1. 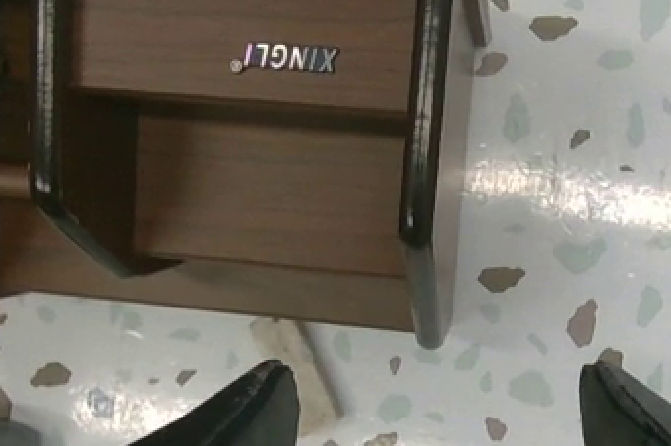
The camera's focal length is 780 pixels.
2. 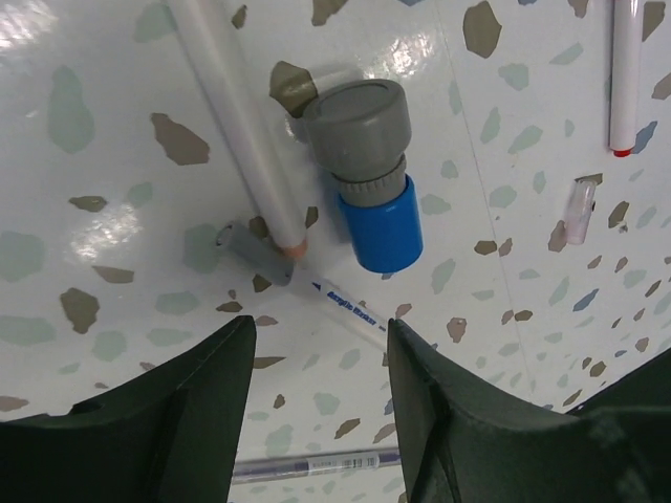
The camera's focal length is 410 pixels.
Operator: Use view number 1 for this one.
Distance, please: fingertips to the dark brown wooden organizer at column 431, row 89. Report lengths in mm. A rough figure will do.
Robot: 80 mm
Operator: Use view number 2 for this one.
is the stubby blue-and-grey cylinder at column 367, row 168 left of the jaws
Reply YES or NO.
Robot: NO
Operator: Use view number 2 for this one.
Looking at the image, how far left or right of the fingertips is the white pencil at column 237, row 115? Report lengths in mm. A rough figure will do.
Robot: Left 25 mm
